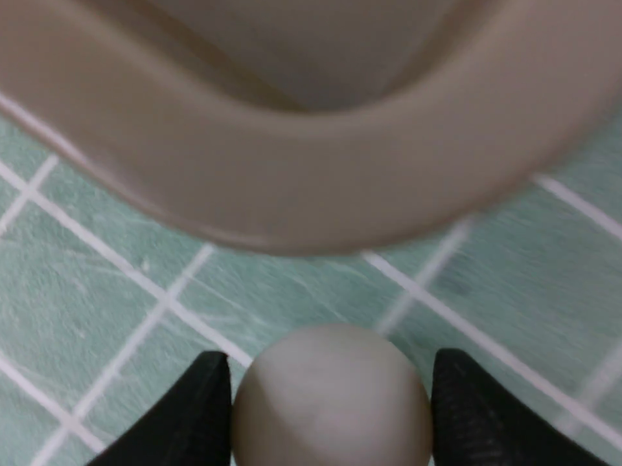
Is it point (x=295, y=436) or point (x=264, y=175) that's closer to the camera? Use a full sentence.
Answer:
Of point (x=295, y=436) and point (x=264, y=175), the camera is closer to point (x=295, y=436).
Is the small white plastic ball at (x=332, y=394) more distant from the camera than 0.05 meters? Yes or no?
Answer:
yes
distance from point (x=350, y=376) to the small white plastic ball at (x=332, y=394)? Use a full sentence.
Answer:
The straight-line distance between point (x=350, y=376) and the small white plastic ball at (x=332, y=394) is 0.005 meters.
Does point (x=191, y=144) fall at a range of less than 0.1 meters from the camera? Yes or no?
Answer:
no
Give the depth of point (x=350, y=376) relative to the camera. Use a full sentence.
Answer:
From where the picture was taken, point (x=350, y=376) is about 0.108 meters away.
